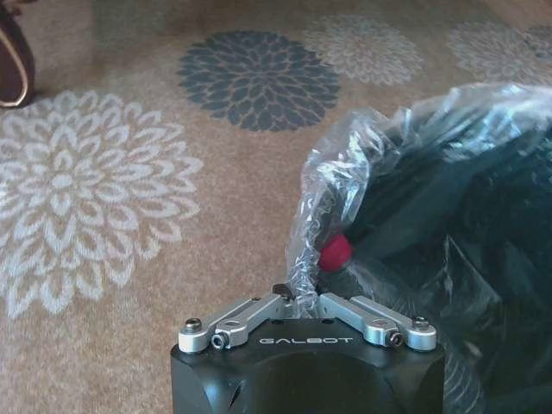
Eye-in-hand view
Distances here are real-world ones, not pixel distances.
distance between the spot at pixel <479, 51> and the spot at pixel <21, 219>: 125.4 centimeters
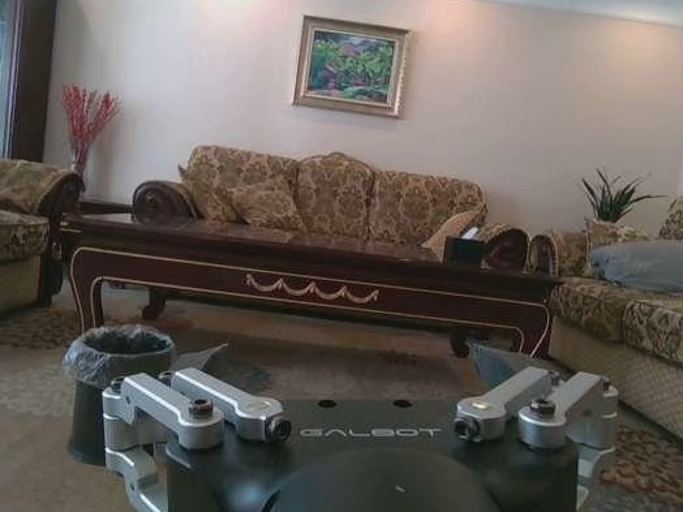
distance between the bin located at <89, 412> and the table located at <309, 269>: 83.5 centimeters
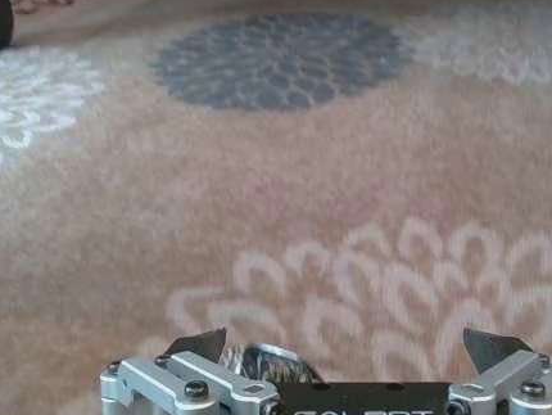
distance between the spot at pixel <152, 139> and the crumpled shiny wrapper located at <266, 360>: 37.3 centimeters
